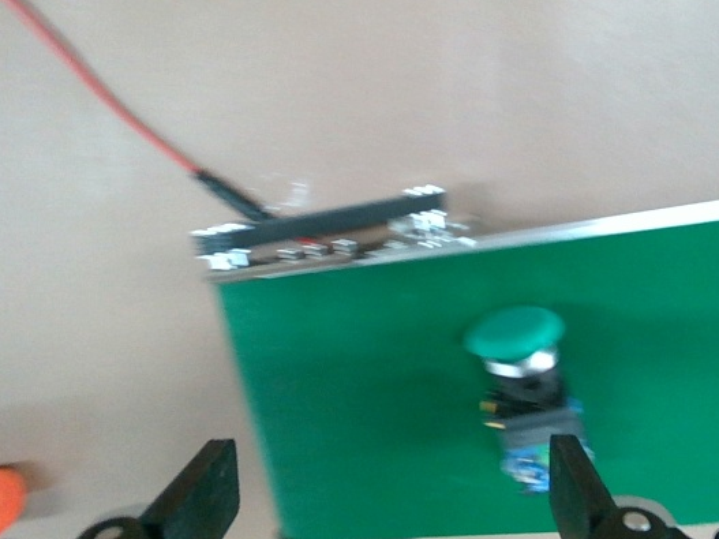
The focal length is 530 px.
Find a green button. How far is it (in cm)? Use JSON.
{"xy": [512, 332], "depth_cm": 23.2}
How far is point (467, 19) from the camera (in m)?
0.28
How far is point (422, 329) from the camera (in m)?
0.25
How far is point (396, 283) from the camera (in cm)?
24.7
